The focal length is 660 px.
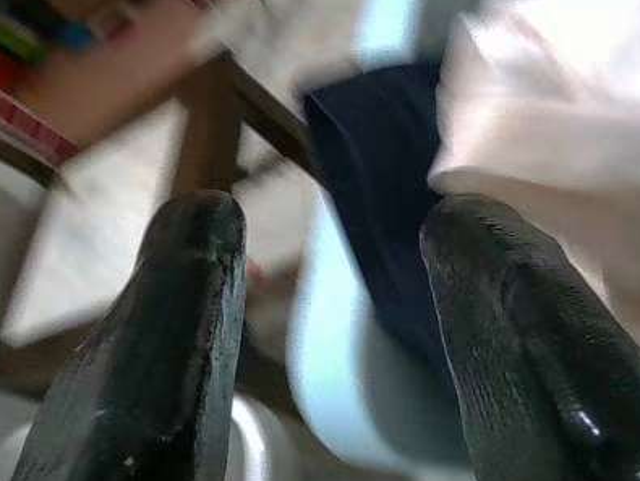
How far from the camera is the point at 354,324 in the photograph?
0.203 meters

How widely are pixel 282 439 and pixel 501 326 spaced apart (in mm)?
505

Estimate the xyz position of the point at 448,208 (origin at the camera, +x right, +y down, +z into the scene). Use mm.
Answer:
(19, -5, 97)

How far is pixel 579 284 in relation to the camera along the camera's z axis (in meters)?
0.073

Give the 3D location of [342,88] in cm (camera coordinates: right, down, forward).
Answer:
(0.6, -4.3, 18.4)

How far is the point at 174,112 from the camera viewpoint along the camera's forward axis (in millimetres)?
894

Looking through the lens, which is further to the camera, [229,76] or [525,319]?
[229,76]

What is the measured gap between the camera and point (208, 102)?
0.842 m

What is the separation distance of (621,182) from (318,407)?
4.74 inches

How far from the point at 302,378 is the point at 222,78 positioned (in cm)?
68.7

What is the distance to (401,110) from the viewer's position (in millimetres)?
182

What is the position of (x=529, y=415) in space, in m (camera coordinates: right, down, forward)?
(0.020, 0.017, 0.067)

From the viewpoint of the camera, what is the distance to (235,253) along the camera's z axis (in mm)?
96

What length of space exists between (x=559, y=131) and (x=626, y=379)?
80 millimetres

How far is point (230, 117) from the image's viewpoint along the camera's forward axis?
786 millimetres

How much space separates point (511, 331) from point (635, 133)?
74mm

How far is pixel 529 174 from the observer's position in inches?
5.27

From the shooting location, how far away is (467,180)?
14.2cm

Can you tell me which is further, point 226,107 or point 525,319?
point 226,107

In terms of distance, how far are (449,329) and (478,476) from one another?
0.019 m
